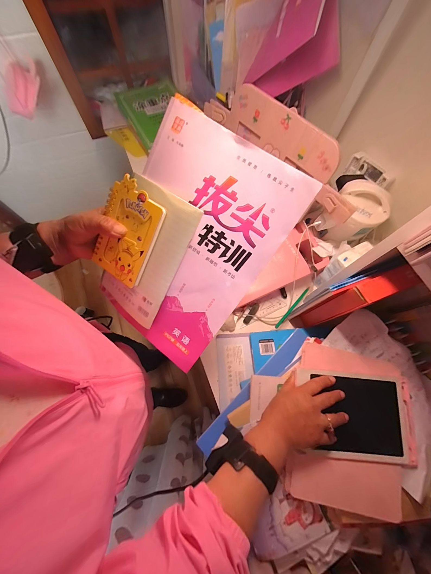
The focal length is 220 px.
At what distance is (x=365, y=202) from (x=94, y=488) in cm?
64.6

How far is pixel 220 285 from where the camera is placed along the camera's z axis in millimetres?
290

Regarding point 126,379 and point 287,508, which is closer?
point 126,379

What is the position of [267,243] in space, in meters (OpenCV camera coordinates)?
(0.062, -0.052, 0.258)

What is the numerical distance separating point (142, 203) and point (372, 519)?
61.9 centimetres

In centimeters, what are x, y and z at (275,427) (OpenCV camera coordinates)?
(9.1, 21.2, 32.7)

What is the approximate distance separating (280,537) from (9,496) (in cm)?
44.1

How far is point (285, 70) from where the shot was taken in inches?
21.52

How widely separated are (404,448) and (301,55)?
84.5cm

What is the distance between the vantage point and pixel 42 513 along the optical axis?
0.502 ft

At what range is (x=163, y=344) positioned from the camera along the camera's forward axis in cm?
32.7

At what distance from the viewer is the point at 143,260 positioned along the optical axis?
0.966ft

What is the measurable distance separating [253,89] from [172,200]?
1.251ft

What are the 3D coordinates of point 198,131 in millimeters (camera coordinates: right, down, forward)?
(-20, -188, 261)

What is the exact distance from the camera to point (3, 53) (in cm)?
64.4

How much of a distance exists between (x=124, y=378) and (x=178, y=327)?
106mm

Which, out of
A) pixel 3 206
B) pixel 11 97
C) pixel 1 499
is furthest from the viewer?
pixel 3 206

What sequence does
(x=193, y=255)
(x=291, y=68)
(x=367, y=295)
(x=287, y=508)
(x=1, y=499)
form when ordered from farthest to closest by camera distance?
(x=291, y=68) > (x=287, y=508) > (x=367, y=295) > (x=193, y=255) > (x=1, y=499)

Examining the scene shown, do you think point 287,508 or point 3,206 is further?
point 3,206

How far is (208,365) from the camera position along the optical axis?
20.16 inches

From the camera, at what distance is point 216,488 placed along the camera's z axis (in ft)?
0.893

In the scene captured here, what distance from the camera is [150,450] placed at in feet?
3.284

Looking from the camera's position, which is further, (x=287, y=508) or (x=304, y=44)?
(x=304, y=44)
